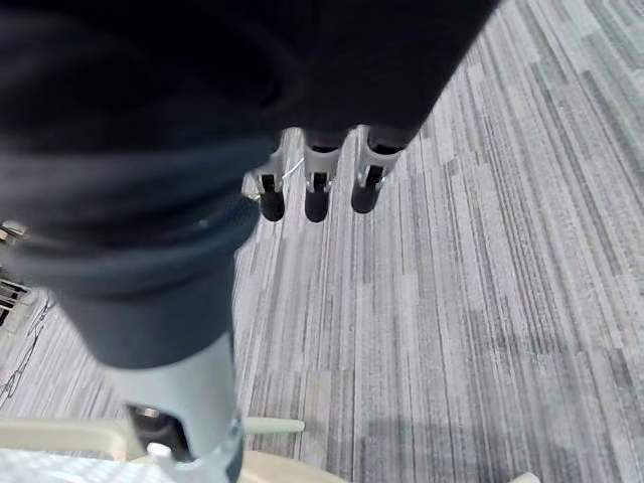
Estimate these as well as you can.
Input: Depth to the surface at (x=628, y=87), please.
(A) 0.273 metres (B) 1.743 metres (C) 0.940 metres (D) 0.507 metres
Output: D
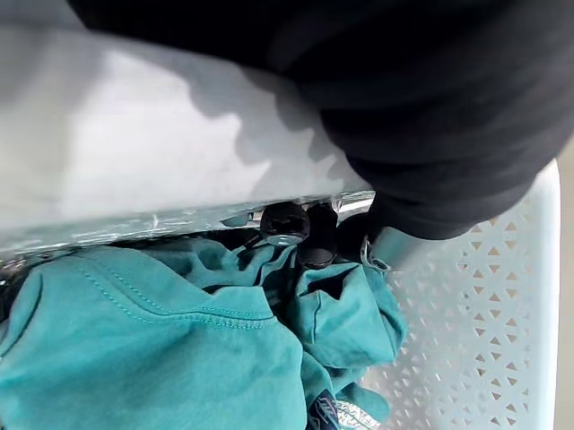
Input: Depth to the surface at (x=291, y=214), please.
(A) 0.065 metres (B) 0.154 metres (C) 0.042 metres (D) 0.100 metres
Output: D
